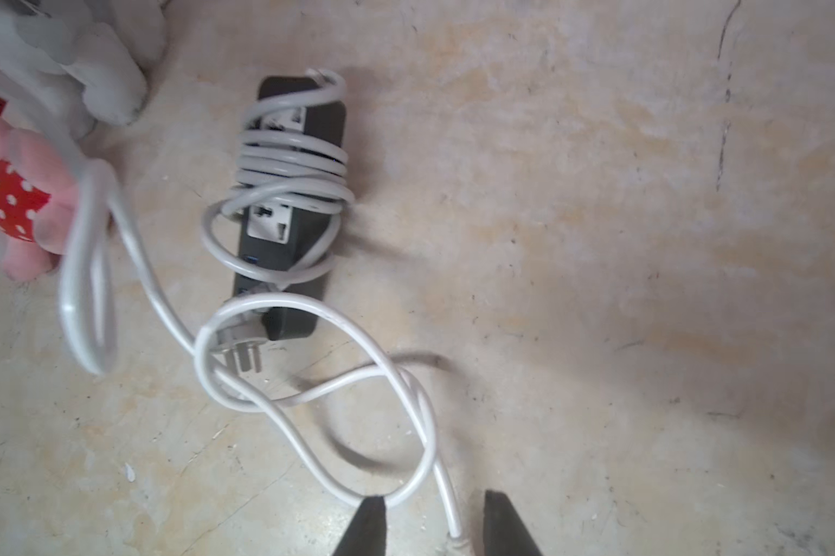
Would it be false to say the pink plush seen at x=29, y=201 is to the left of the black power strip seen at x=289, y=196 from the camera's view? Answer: No.
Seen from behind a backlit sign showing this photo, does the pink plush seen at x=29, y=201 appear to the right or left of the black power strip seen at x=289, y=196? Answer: Right.
